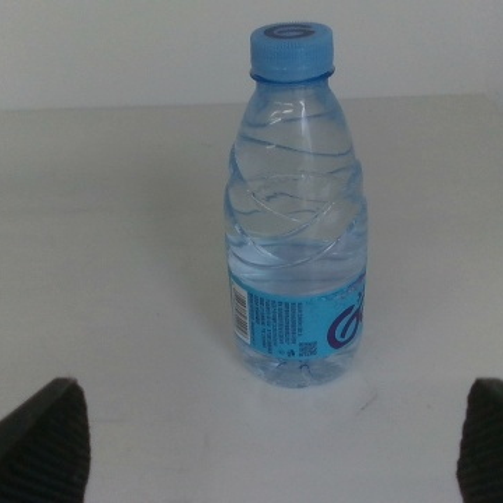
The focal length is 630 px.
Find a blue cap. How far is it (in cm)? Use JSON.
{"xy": [291, 46], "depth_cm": 22.5}
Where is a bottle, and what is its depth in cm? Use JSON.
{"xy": [294, 196], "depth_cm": 25.0}
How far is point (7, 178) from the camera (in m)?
0.504
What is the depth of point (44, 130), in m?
0.573
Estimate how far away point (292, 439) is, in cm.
28.4
